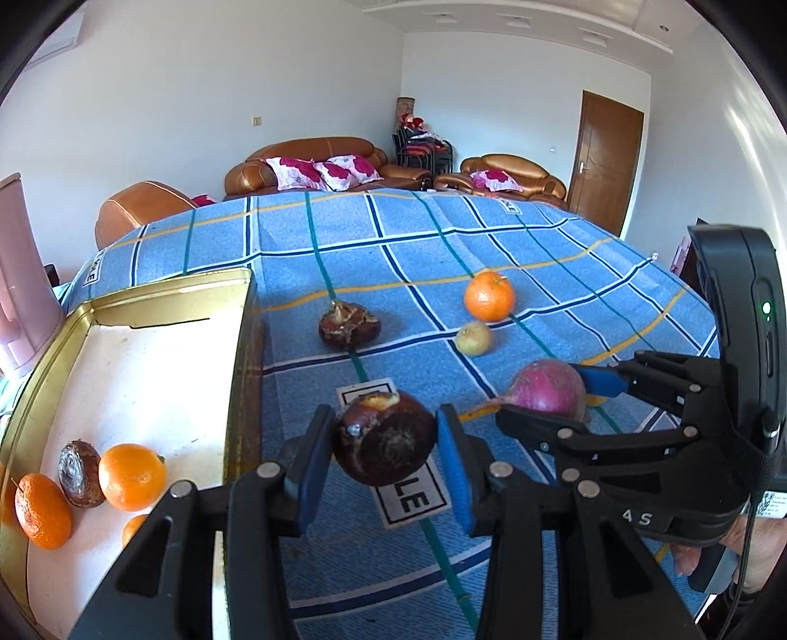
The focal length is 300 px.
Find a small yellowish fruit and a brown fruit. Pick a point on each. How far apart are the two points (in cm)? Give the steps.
Small yellowish fruit: pixel (473, 338), depth ≈ 21.3 cm
Brown fruit: pixel (383, 434), depth ≈ 10.3 cm
Offset across the image ≈ 7.3 cm
Depth offset = 21.3 - 10.3 = 11.0 cm
Distance = sqrt(offset across the image^2 + depth offset^2) = sqrt(7.3^2 + 11.0^2) = 13.2 cm
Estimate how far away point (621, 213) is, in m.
2.89
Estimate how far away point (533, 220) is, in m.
0.42
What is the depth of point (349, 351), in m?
0.22
